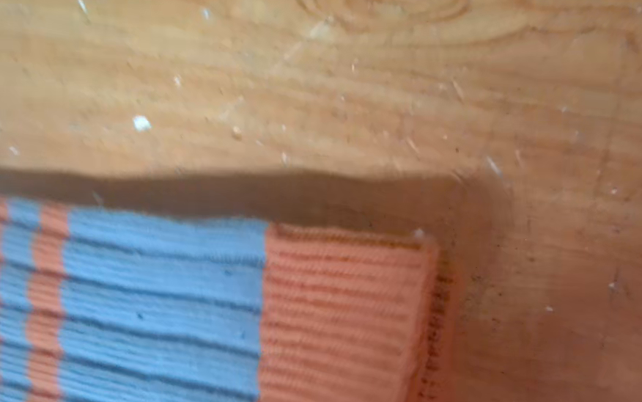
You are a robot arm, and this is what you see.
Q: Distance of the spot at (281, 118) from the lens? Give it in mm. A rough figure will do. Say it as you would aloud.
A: one hundred forty millimetres
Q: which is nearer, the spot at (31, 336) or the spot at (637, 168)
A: the spot at (637, 168)
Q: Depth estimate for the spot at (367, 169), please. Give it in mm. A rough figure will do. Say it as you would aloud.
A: one hundred thirty-three millimetres
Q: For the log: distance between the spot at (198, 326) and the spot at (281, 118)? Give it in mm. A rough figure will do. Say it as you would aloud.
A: fifty-seven millimetres
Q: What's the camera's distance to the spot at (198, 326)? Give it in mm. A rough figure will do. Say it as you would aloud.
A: one hundred thirty-four millimetres
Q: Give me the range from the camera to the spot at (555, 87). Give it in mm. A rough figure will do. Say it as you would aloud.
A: one hundred twenty-three millimetres
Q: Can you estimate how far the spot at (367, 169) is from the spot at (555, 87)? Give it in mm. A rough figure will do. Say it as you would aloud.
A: fifty-one millimetres
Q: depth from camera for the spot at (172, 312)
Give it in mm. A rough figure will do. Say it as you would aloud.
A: one hundred thirty-six millimetres
